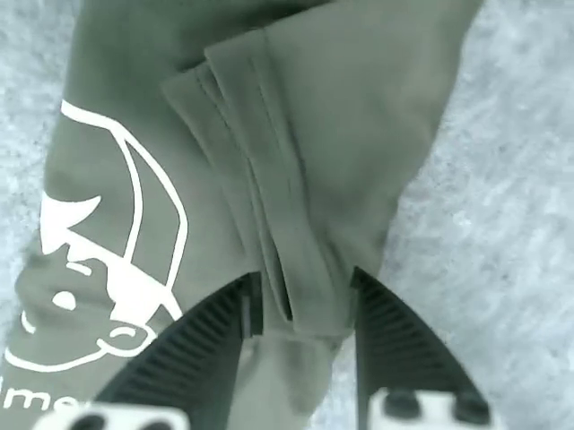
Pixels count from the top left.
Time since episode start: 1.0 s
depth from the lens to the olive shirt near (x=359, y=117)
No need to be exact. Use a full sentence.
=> The olive shirt near (x=359, y=117) is at a depth of 139 millimetres.
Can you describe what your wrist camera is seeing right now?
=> A piece of olive-green fabric, which looks like a folded garment with a sleeve, lies on a mottled light grey surface. It has a white line drawing printed on it, with part of some lettering at the lower left. Two dark gripper fingers reach in from the bottom of the view, over the fabric.
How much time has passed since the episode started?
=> 1.0 s has passed since the episode started.
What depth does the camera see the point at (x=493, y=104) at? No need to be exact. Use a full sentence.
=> Measured from the camera, the point at (x=493, y=104) is 154 millimetres away.
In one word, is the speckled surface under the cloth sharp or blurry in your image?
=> Blurry
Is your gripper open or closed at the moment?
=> Open, with a gap between fingers
